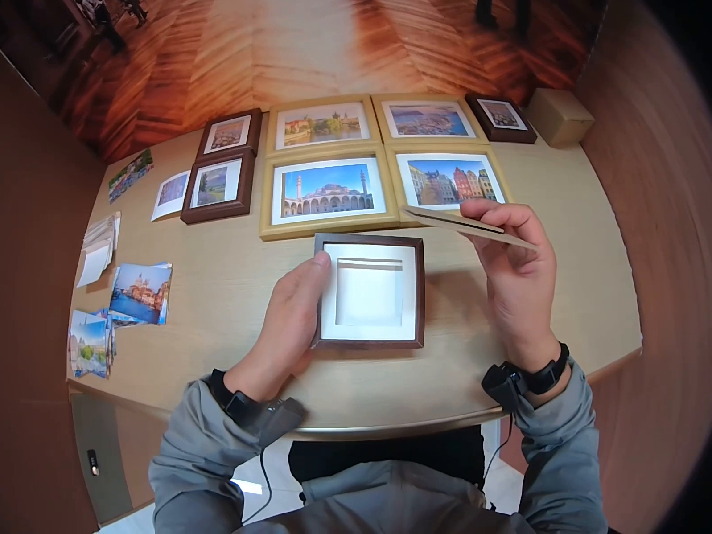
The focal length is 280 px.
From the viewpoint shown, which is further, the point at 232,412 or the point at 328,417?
the point at 328,417

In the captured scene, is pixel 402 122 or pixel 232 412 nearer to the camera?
pixel 232 412

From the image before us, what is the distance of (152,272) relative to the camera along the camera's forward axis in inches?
14.43

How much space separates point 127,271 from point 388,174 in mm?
483

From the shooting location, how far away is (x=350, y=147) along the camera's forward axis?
0.42 meters

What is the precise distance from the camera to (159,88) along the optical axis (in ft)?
1.11

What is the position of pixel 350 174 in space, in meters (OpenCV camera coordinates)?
(-0.006, -0.144, 0.410)

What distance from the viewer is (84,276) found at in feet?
1.14

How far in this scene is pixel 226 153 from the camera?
41.6cm

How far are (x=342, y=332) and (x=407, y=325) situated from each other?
0.07 m

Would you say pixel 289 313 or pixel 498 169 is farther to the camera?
pixel 498 169

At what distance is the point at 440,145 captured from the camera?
1.369 feet

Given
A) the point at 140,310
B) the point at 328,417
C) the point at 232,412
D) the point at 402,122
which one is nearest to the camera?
the point at 232,412

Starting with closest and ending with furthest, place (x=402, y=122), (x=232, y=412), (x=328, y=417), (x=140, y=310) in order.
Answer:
1. (x=232, y=412)
2. (x=328, y=417)
3. (x=140, y=310)
4. (x=402, y=122)

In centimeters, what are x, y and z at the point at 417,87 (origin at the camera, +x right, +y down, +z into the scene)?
(13.2, -35.3, 45.0)

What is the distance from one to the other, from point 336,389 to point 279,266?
18.1cm

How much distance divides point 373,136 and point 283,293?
0.31 metres

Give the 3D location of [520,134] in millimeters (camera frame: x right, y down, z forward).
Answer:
(334, -259, 427)

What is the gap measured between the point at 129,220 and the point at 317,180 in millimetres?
396

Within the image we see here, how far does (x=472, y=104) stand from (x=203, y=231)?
1.831 feet

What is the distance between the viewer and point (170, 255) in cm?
38.2

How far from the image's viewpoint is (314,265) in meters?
0.27

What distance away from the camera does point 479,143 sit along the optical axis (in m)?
0.42
